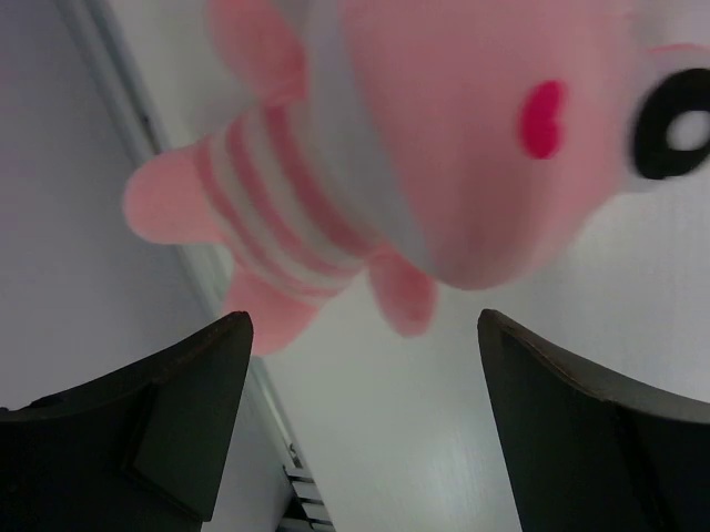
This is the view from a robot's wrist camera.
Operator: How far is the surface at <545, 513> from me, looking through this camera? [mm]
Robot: 93 millimeters
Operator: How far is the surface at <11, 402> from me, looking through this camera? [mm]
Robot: 231 millimeters
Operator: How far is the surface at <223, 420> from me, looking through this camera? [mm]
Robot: 121 millimeters
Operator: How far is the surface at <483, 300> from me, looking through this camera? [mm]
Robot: 220 millimeters
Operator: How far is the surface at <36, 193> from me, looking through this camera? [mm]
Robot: 243 millimeters
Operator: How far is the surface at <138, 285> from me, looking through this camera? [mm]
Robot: 292 millimeters
